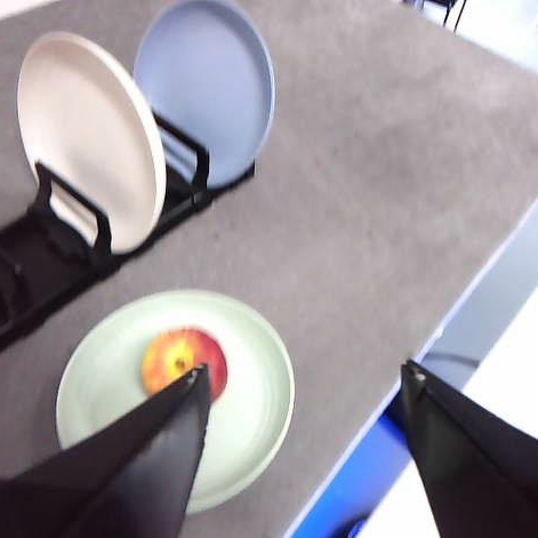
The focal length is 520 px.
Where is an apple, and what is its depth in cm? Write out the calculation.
Pixel: (175, 351)
Opposite edges: (143, 357), (226, 367)
Apparent size = sqrt((226 - 143)**2 + (367 - 357)**2) = 84 px
Actual size ~ 6.8 cm
Depth = focal length * actual size / apparent size = 520 * 6.8 / 84 = 42.1 cm
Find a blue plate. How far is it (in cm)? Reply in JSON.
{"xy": [202, 71], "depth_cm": 59.3}
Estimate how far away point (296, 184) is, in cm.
65.8
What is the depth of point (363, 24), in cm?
91.1
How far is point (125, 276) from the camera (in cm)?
54.3
